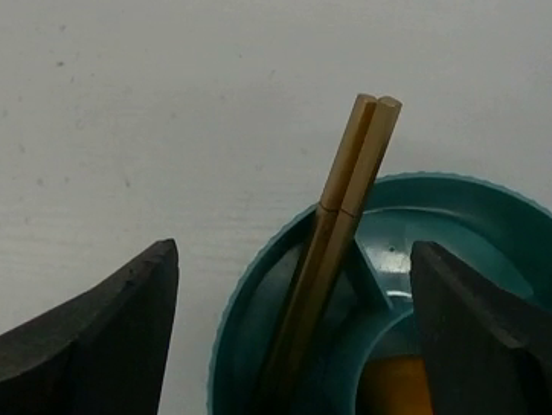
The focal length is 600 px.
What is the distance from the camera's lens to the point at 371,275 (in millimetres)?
202

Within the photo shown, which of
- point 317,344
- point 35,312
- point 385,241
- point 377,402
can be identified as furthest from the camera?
point 35,312

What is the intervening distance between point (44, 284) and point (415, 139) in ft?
0.643

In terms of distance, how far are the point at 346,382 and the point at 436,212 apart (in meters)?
0.103

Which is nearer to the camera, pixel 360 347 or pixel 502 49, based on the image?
pixel 360 347

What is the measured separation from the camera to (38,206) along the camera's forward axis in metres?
0.300

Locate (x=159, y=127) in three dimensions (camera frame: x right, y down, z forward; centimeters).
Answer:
(-5.9, -4.1, 30.5)

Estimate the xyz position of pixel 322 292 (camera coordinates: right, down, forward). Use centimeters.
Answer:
(1.6, 2.9, 21.0)

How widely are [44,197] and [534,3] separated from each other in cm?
27.8

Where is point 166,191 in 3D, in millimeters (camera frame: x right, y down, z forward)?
(-54, -8, 301)

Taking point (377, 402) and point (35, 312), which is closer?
point (377, 402)

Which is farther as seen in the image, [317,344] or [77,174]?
[77,174]

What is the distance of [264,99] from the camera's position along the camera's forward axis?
1.010 feet

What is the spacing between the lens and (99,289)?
11.5 centimetres

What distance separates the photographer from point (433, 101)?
308 millimetres

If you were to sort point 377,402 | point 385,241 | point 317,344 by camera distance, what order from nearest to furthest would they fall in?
point 377,402, point 317,344, point 385,241

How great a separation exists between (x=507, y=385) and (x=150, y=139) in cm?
24.8

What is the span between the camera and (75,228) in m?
0.298

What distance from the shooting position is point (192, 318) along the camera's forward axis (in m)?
0.292

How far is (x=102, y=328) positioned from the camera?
96mm

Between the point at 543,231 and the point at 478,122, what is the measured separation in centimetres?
10.2

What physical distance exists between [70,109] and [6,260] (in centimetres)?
8.0

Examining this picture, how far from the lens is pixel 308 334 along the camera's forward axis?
220 millimetres
